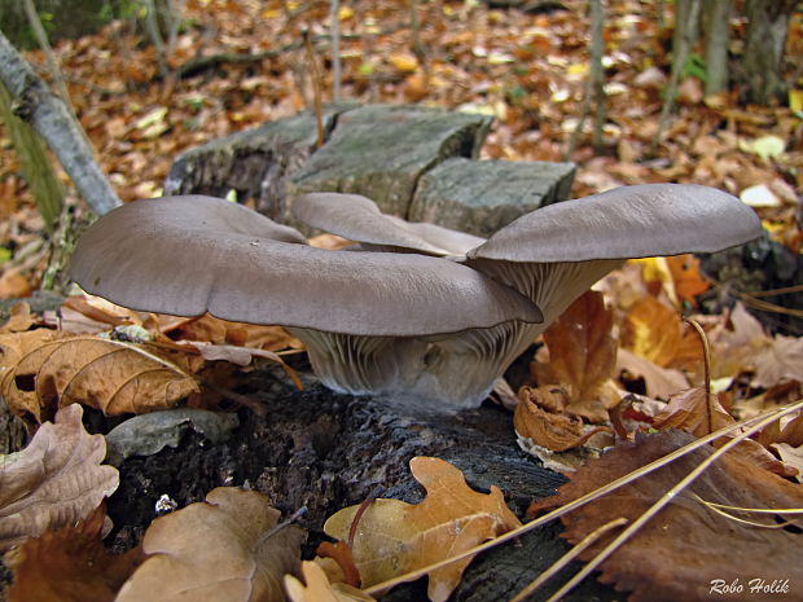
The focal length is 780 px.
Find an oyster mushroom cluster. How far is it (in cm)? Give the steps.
Position in the image: (396, 277)
Opposite edges: (80, 282), (759, 231)
Size in pixels = √((759 − 80)² + (282 − 231)²) = 681 px
True size ≈ 14.5 cm
Depth = focal length × true size ÷ size in pixels = 780 × 14.5 ÷ 681 = 16.6 cm
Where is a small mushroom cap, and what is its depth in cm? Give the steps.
Position in the image: (276, 275)
Opposite edges: (78, 244), (540, 313)
Size in pixels = √((540 − 78)² + (313 − 244)²) = 467 px
True size ≈ 9.5 cm
Depth = focal length × true size ÷ size in pixels = 780 × 9.5 ÷ 467 = 15.9 cm
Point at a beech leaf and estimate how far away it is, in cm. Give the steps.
Position in the image: (580, 348)
Opposite edges: (571, 400), (592, 290)
Size in pixels = √((592 − 571)² + (400 − 290)²) = 112 px
True size ≈ 3.3 cm
Depth = focal length × true size ÷ size in pixels = 780 × 3.3 ÷ 112 = 23.0 cm
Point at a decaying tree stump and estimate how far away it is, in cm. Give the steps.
Position in the image: (374, 167)
Opposite edges: (176, 159), (573, 175)
Size in pixels = √((573 − 176)² + (175 − 159)²) = 397 px
True size ≈ 15.7 cm
Depth = focal length × true size ÷ size in pixels = 780 × 15.7 ÷ 397 = 30.8 cm
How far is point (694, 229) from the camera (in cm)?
16.3
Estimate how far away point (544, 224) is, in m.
0.167
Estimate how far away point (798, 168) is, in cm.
44.0
